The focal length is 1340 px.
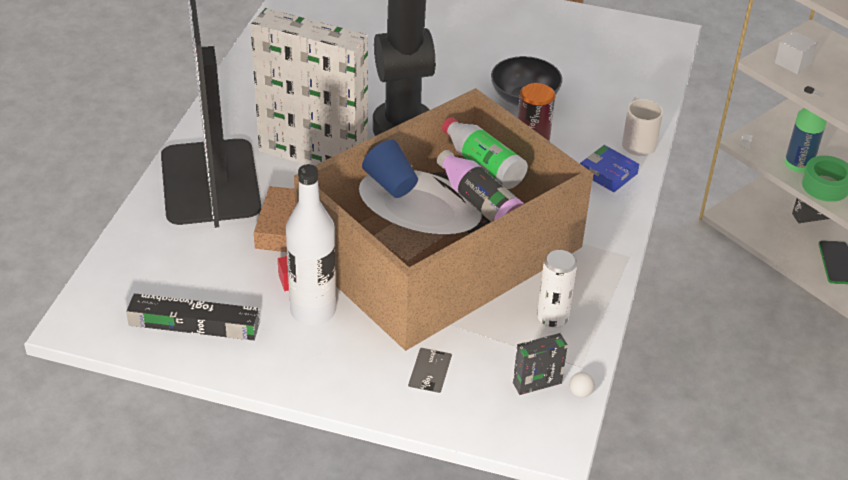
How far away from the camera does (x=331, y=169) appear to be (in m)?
2.25

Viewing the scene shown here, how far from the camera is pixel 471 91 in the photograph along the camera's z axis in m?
2.40

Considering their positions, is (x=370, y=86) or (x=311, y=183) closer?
(x=311, y=183)

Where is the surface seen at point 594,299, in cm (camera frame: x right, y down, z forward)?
(28.8, 10.1, 226.4)

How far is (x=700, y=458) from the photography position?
2.87m

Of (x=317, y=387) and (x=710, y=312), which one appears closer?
(x=317, y=387)

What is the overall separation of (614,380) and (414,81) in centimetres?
93.5

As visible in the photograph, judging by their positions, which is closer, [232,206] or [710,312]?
[232,206]

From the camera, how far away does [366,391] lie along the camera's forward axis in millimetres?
2101

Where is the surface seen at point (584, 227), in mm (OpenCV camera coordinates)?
(279, -22, 2323)

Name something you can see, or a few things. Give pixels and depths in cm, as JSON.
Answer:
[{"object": "box", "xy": [539, 363], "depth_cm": 206.7}, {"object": "can", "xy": [537, 108], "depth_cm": 246.7}]

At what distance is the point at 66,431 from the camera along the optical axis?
9.409 feet

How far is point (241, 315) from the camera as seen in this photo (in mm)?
2164

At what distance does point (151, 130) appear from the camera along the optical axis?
3625mm

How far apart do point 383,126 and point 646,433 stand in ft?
3.05

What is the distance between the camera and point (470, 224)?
222.1 centimetres

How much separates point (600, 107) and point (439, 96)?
320mm

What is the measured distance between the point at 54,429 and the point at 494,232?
123.6cm
